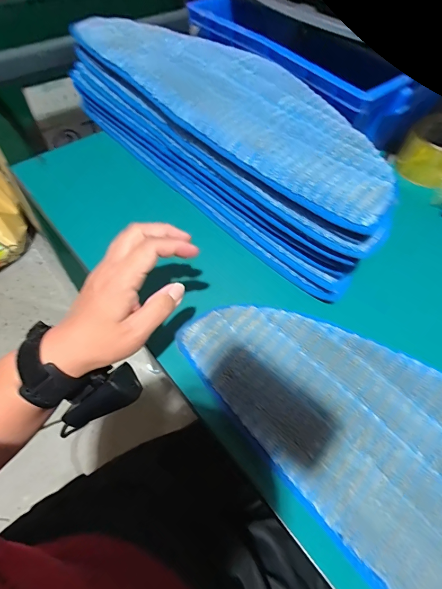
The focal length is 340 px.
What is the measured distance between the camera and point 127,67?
1.423 ft

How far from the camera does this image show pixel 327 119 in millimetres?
386

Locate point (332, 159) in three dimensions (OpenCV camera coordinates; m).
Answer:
(0.110, -0.132, 0.338)

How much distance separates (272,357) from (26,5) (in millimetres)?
636

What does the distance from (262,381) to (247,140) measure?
247mm

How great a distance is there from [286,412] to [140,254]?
0.17m

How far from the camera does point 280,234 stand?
0.39 meters

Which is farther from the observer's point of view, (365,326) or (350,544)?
(365,326)

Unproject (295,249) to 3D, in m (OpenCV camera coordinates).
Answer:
(0.082, -0.050, 0.381)

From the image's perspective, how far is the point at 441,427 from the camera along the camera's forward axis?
10.68 inches

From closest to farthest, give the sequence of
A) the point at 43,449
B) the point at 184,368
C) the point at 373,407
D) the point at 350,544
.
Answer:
the point at 350,544
the point at 373,407
the point at 184,368
the point at 43,449

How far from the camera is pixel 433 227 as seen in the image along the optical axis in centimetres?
54.0

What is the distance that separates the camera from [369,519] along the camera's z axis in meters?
0.24

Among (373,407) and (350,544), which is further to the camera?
(373,407)

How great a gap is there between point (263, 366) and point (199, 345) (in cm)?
6.2

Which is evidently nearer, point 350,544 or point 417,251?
point 350,544

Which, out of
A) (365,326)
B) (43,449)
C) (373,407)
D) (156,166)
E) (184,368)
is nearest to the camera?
(373,407)

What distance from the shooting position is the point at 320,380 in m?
0.29

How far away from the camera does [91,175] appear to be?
59.3cm

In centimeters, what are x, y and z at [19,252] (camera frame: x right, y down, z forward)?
(-74.2, -15.5, 127.1)

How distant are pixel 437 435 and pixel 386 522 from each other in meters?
0.08

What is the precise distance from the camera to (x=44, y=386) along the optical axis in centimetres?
25.8

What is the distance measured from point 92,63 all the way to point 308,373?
0.49 m
